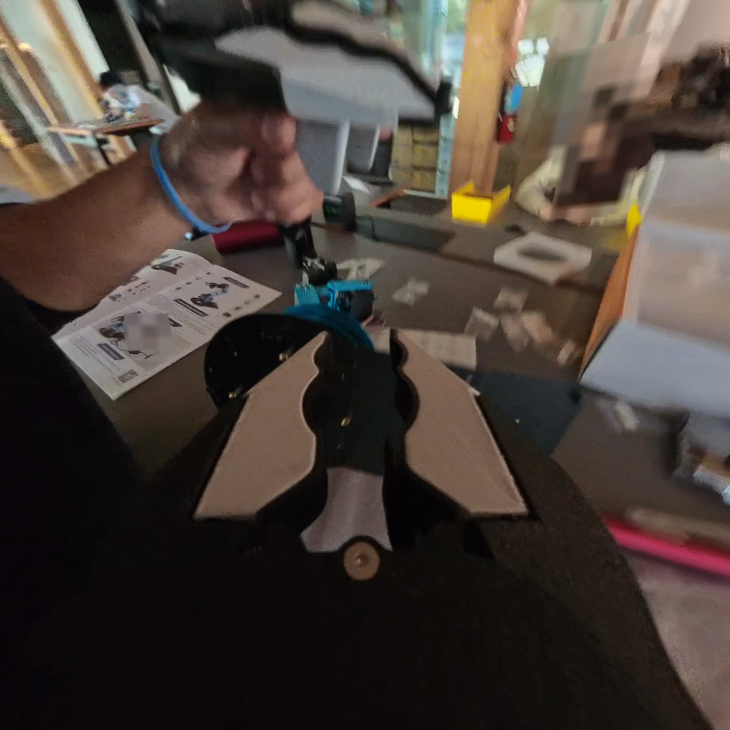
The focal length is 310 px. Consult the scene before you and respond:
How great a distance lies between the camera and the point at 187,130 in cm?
19.1

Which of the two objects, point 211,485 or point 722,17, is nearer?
point 211,485

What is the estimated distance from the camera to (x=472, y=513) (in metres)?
0.063

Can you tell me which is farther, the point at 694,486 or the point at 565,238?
the point at 565,238

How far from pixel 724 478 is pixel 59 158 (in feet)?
25.777

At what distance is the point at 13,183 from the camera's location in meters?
4.384

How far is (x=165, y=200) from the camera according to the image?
0.238 meters

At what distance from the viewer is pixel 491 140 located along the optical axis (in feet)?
7.282

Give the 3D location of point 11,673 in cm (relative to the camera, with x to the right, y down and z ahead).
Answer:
(-19.7, 17.2, 17.0)

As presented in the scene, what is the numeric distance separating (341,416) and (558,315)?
1.249 feet

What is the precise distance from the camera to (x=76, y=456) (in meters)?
0.229

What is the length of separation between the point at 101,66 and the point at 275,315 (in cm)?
714.5

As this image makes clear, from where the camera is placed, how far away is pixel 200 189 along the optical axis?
219 mm

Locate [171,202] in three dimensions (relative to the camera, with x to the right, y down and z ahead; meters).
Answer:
(-0.151, -0.127, 0.239)

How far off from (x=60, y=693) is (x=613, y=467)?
36.9cm

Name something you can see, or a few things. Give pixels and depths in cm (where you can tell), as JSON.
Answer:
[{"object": "printed manual", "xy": [158, 308]}, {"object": "blue robot assembly", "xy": [335, 294], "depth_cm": 41.4}, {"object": "red screwdriver", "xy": [671, 549], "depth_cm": 22.3}]

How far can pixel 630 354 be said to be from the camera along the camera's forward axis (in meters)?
0.309

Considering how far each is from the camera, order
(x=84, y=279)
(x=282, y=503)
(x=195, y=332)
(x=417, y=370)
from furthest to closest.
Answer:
(x=195, y=332)
(x=84, y=279)
(x=417, y=370)
(x=282, y=503)
